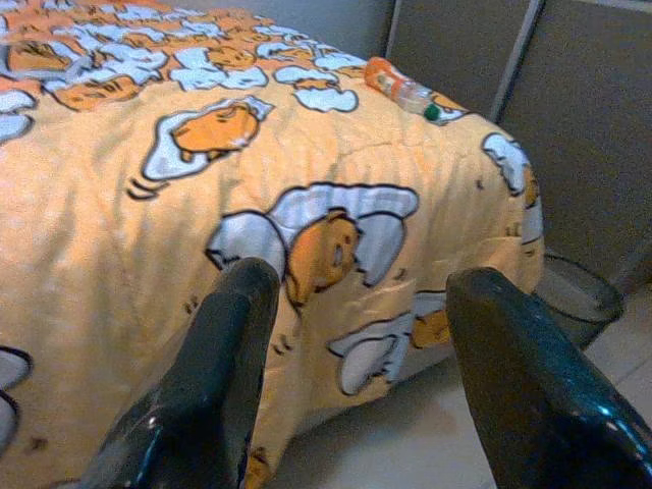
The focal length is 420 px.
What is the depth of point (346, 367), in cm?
64.0
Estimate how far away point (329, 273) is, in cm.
53.1
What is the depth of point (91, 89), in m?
0.61
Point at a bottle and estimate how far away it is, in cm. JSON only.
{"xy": [383, 76], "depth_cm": 76.4}
